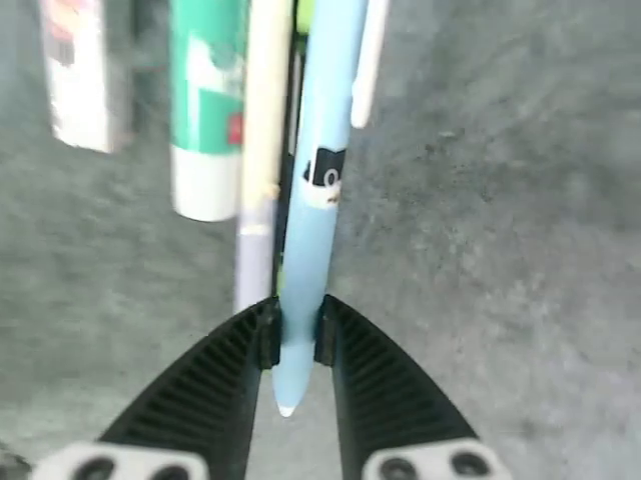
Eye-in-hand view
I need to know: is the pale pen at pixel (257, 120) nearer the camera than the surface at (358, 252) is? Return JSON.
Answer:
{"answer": true}
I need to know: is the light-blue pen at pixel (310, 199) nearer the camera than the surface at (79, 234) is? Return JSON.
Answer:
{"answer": true}
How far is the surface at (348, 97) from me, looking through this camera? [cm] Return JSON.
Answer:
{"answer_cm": 10.6}
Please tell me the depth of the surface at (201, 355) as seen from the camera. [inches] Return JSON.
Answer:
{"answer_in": 4.0}
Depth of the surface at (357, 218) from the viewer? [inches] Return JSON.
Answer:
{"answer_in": 6.3}
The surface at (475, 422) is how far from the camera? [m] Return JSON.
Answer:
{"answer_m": 0.201}
